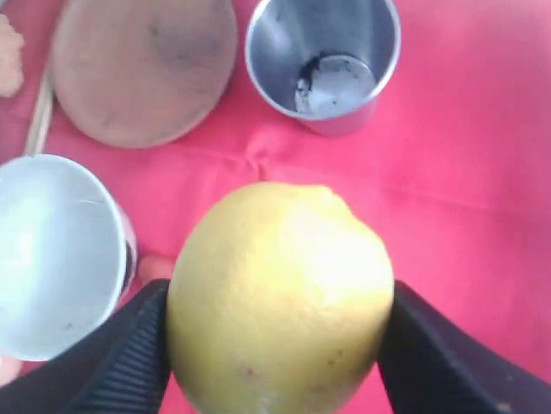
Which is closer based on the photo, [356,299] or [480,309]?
[356,299]

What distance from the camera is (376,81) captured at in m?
0.279

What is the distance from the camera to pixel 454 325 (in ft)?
0.304

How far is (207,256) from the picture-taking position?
0.097m

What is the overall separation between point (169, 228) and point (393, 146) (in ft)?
0.543

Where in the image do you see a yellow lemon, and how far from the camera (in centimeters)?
(280,296), 8.9 centimeters

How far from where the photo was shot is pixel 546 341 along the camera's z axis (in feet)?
0.820

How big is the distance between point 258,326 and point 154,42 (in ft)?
0.935

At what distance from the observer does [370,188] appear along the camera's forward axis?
0.916 feet

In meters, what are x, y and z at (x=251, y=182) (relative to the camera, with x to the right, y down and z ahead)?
(-0.016, -0.017, 0.300)

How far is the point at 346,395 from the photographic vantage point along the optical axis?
9.9 cm

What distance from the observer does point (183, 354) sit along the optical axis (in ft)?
0.317

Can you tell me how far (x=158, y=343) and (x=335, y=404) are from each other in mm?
42

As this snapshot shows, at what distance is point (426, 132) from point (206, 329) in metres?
0.223

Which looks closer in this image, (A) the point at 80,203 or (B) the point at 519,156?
(B) the point at 519,156

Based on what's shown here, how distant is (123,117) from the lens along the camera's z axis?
317 millimetres

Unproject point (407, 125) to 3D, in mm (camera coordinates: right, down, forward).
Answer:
(84, -52, 275)

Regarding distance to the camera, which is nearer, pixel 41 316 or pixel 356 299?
pixel 356 299
